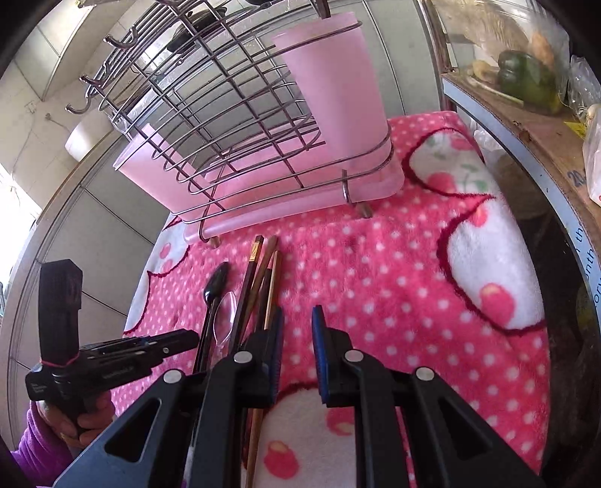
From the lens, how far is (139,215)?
2.831 ft

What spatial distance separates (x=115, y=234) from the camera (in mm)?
733

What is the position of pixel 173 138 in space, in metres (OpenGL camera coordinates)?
(-0.574, 0.534, -0.846)

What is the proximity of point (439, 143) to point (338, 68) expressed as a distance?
0.170 m

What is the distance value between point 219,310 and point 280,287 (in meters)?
0.069

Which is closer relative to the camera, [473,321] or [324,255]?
[473,321]

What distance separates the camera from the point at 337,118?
14.0 cm

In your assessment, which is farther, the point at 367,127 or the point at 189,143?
the point at 189,143

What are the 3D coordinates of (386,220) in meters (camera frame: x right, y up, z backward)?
(0.077, 0.031, -0.193)

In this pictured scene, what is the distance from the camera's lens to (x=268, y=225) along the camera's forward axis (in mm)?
261

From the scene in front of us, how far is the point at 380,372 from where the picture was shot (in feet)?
0.223

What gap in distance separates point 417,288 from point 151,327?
32.4 centimetres

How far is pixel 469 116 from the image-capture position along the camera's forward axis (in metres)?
0.261

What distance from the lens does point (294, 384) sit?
15.5cm

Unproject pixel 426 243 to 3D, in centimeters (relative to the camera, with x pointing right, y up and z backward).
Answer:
(10.2, 0.9, -16.5)

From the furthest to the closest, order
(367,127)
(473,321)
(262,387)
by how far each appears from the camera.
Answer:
(367,127), (473,321), (262,387)

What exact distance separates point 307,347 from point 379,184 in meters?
0.143

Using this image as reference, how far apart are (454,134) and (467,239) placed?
0.145m

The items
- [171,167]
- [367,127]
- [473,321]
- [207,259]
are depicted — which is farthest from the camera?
[207,259]

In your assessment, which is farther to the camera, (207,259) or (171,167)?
(207,259)

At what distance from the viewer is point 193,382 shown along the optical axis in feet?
0.227

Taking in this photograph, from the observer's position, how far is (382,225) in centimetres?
19.2

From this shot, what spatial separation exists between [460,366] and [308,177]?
194 mm
